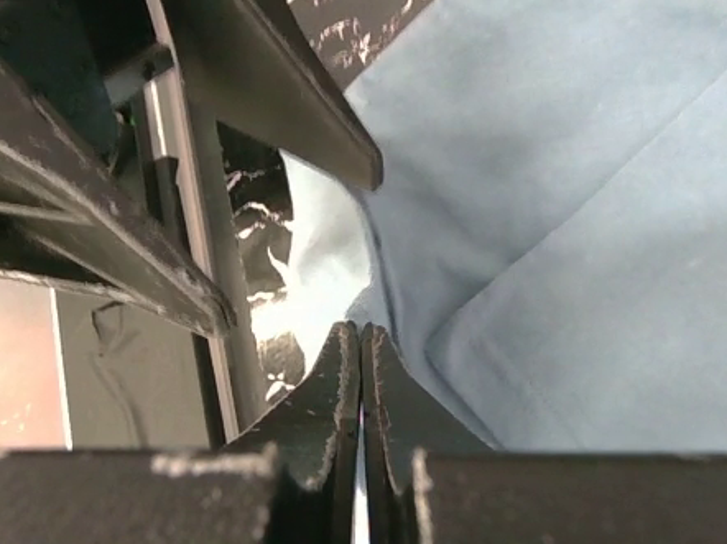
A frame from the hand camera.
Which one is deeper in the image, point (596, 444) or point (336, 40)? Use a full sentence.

Of the pair point (336, 40) and point (596, 444), the one farther out is point (336, 40).

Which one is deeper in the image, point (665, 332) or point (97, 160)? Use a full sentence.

Of the pair point (97, 160) and point (665, 332), the one farther out is point (665, 332).

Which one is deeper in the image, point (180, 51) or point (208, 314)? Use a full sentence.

Of the pair point (208, 314) and point (180, 51), the one farther out is point (180, 51).

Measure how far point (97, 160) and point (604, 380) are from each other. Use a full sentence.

In the real scene, point (97, 160) and point (604, 380) are separated by 174 mm, point to point.

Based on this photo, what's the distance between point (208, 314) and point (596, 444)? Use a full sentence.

The distance separating point (208, 314) and point (596, 444) is roughly 149 mm.

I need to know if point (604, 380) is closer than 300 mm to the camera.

yes

